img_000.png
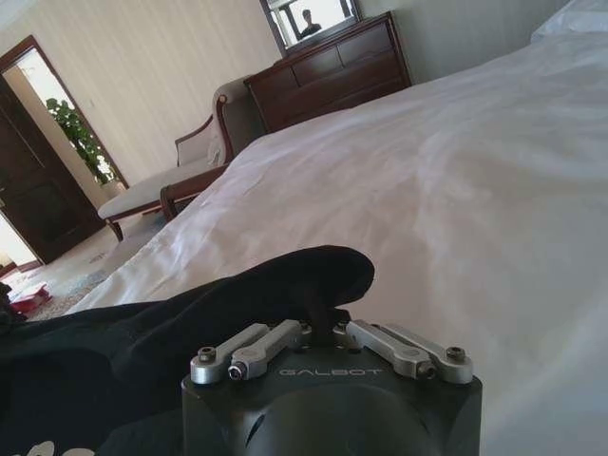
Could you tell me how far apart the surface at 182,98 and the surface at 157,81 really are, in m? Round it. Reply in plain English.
Best guess: 0.3m.
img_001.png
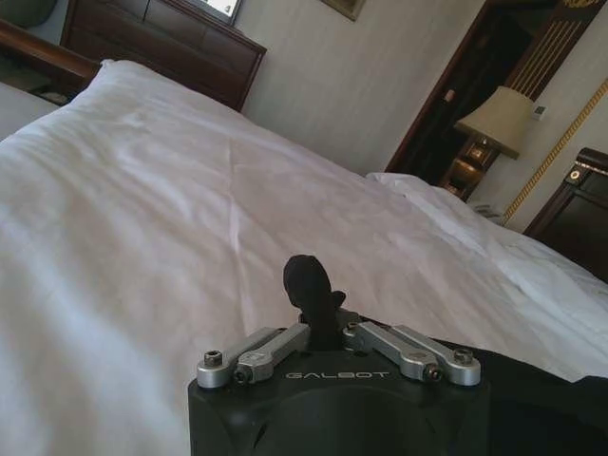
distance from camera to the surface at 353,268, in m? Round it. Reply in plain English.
Somewhere near 0.6m.
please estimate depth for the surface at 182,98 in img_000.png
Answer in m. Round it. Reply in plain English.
Roughly 3.6m from the viewpoint.
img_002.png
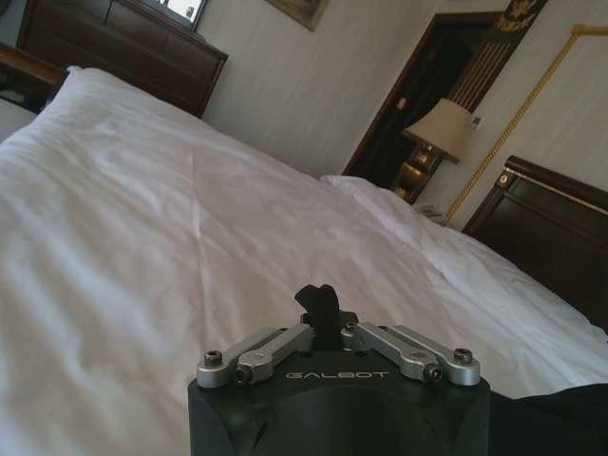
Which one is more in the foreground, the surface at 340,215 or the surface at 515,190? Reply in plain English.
the surface at 340,215
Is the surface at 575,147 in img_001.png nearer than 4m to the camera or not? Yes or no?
Yes.
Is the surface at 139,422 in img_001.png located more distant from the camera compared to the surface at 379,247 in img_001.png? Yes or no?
No.
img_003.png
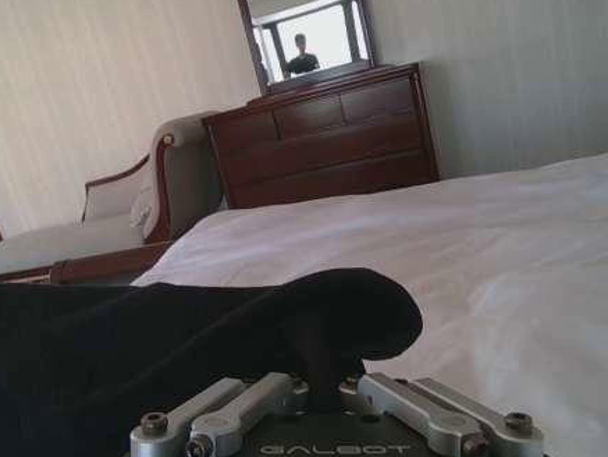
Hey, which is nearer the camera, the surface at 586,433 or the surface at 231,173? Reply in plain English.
The surface at 586,433 is closer.
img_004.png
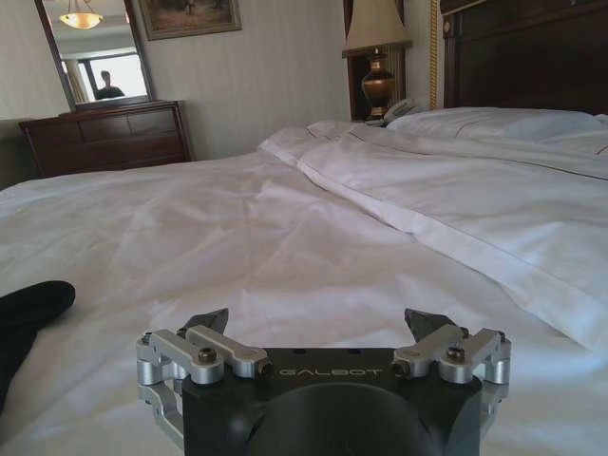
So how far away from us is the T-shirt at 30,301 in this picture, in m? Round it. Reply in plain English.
Roughly 0.5m.
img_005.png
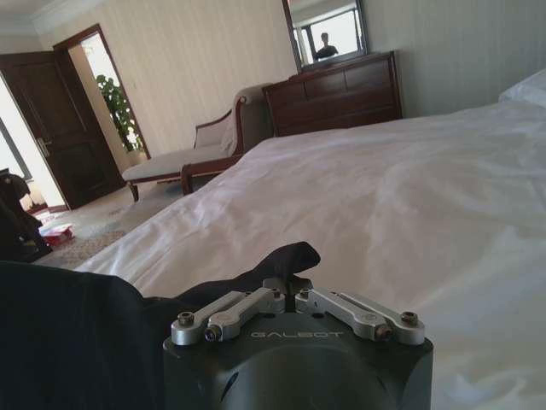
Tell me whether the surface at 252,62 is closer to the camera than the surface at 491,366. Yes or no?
No.
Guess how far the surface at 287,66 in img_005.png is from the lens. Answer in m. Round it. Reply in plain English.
The depth is 3.4m.
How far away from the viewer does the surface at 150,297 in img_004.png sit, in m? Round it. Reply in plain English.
Estimated at 0.5m.
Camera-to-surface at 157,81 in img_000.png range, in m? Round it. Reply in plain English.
Somewhere near 3.6m.
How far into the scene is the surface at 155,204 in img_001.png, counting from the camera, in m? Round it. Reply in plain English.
Looks like 0.5m.
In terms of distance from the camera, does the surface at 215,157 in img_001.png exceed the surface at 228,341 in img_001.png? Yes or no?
Yes.
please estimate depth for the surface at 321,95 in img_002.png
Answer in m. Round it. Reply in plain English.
About 3.5m from the camera.
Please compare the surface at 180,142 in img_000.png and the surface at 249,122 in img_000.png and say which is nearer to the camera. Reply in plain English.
Closer: the surface at 249,122 in img_000.png
